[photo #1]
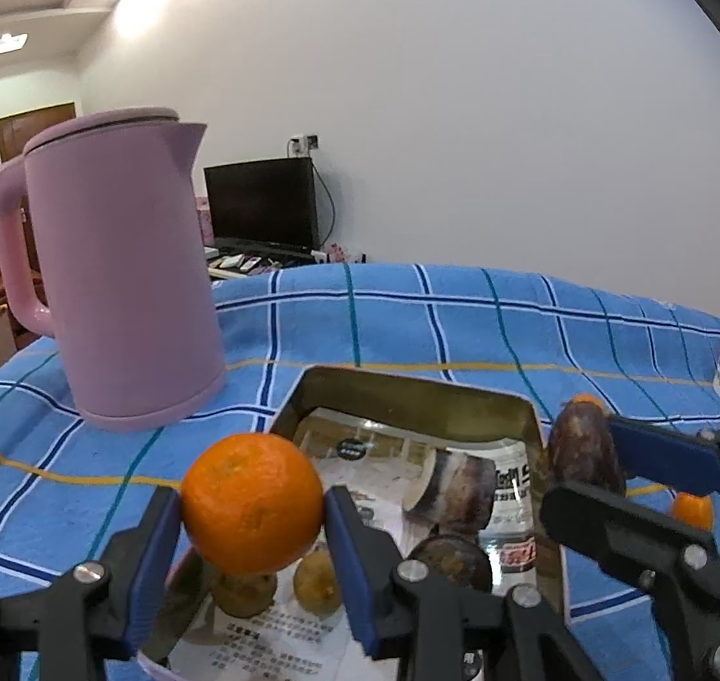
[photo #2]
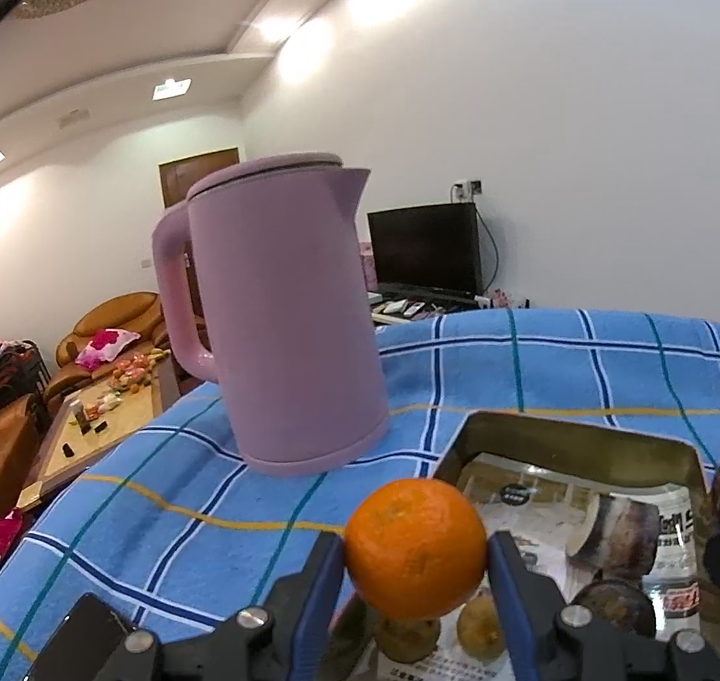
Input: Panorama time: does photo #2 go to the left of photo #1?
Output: Yes.
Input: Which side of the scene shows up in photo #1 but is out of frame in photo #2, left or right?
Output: Right.
